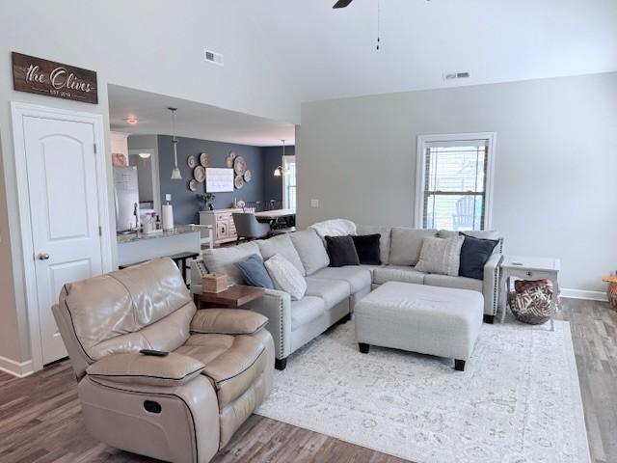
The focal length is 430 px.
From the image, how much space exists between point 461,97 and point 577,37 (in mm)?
1463

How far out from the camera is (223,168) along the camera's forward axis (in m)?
10.9

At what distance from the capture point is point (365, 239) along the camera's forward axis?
5.29 metres

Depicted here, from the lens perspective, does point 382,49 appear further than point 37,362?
Yes

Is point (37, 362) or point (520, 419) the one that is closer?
point (520, 419)

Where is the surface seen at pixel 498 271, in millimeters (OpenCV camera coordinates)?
(1973, 415, 4457)

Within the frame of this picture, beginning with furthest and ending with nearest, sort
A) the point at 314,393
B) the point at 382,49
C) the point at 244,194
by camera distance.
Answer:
the point at 244,194, the point at 382,49, the point at 314,393

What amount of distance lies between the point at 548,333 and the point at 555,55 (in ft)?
10.1

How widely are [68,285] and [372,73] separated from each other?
187 inches

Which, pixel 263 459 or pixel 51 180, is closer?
pixel 263 459

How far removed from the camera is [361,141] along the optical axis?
6.45 metres

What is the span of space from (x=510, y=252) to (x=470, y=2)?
3.04 meters

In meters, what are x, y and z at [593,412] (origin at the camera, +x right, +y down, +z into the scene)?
(1.82, 1.15, 2.74)

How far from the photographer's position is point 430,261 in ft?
15.7

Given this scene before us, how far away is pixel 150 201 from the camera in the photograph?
9.33 metres

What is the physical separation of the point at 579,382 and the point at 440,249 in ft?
6.39

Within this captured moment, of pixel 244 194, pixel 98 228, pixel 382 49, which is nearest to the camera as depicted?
pixel 98 228

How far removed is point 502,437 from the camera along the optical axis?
2.47 metres

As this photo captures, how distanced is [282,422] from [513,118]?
15.5 ft

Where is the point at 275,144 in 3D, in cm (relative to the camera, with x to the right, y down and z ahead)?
(-89, -234, 1153)

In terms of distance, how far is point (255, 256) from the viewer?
12.4 ft

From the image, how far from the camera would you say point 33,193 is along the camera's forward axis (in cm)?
326

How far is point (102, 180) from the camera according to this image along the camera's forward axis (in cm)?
378
